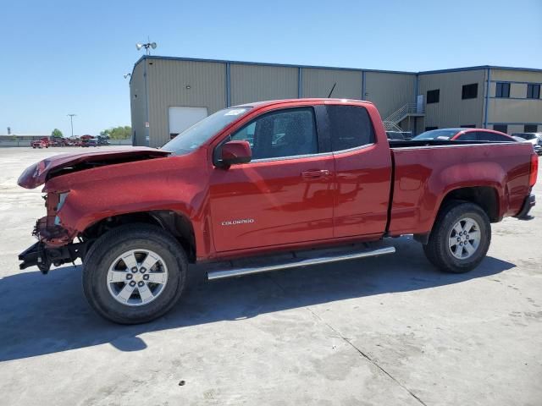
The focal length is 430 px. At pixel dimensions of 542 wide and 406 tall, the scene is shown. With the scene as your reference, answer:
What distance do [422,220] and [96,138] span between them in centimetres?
7398

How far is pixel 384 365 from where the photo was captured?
3092 millimetres

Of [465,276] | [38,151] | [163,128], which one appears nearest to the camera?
[465,276]

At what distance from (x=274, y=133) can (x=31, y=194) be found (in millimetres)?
10362

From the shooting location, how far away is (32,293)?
463cm

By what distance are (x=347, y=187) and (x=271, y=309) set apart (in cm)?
143

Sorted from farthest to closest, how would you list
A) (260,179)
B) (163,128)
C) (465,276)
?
(163,128) → (465,276) → (260,179)

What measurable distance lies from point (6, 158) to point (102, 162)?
31.0 meters

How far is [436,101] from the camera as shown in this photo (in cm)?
3950

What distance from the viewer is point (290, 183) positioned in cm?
416

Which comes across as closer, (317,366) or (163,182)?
(317,366)

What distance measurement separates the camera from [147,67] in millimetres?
31891

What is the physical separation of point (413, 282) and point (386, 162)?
1.40 metres

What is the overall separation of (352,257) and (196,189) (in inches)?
70.4

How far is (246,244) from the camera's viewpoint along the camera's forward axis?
413 centimetres

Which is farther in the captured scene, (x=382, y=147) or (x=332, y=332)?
(x=382, y=147)

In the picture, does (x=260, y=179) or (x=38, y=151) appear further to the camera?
(x=38, y=151)

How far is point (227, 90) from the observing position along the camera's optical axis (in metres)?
34.3

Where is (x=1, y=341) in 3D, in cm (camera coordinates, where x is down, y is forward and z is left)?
(113, 353, 219)

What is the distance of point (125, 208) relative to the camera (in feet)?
12.0

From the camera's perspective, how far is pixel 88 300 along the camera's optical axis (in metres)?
3.70

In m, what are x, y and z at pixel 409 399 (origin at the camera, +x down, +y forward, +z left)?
(1.23, 2.70, -0.86)

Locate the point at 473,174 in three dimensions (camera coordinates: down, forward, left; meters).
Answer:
(-0.32, 4.97, -2.32)
